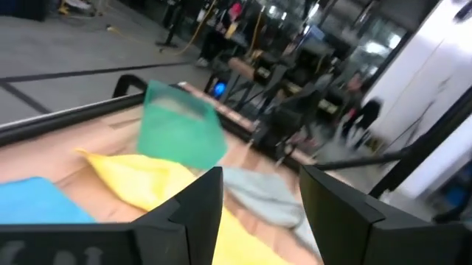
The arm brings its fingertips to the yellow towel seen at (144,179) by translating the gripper 169 mm to the left, 155 mm down and 257 mm forward.
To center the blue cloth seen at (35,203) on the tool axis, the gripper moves 256 mm to the left and 120 mm down.
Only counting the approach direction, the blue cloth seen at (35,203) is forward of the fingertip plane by 142 mm.
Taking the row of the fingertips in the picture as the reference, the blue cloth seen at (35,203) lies below it.
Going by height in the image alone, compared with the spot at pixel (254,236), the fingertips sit higher.
